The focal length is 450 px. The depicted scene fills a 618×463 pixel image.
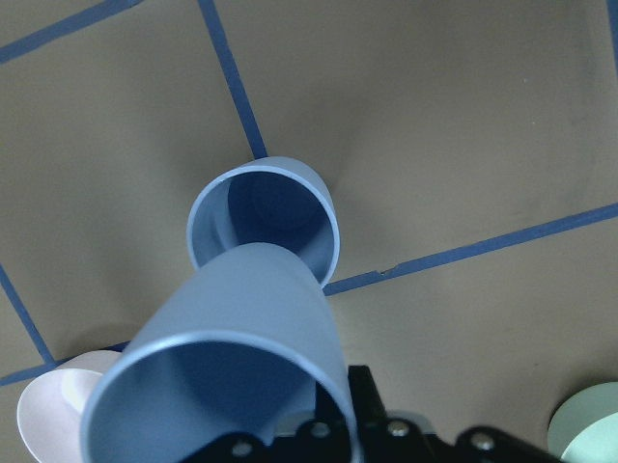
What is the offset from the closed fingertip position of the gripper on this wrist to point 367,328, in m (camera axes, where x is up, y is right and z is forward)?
(-0.019, 0.033, 0.193)

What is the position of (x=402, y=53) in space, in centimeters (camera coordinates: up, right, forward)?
(11.5, 5.9, 29.0)

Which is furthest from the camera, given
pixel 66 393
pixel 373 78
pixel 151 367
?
pixel 66 393

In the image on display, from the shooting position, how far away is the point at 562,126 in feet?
0.969

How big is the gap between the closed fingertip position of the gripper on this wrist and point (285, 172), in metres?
0.123

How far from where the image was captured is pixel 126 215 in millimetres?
341

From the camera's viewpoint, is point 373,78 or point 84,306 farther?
point 84,306

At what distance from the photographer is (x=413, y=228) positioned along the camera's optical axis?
32.5 cm

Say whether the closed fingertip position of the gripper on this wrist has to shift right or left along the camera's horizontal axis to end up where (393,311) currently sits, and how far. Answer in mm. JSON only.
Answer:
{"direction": "right", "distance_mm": 52}

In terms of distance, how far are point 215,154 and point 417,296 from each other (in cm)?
18.3

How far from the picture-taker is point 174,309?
0.145 m

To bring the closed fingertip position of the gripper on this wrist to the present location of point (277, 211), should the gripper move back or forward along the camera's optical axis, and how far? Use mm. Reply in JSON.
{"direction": "forward", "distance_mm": 165}

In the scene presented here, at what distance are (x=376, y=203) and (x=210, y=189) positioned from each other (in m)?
0.138

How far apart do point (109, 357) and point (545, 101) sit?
14.61 inches

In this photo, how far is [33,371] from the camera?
395mm

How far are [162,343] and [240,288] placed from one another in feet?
0.121

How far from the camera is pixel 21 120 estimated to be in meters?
0.325

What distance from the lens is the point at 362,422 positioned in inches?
4.77

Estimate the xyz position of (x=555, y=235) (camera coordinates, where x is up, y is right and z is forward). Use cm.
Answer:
(-0.3, 17.3, 31.8)

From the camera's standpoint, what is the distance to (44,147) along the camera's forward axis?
330mm

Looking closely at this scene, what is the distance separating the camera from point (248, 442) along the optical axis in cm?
10.6

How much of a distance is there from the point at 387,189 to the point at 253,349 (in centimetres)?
16.0

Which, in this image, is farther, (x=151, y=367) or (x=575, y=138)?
(x=575, y=138)

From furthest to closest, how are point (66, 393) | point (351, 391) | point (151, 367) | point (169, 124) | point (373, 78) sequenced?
point (66, 393)
point (169, 124)
point (373, 78)
point (151, 367)
point (351, 391)

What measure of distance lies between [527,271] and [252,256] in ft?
0.753

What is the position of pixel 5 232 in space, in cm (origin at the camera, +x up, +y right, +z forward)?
(-0.1, -24.2, 35.5)

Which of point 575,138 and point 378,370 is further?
point 378,370
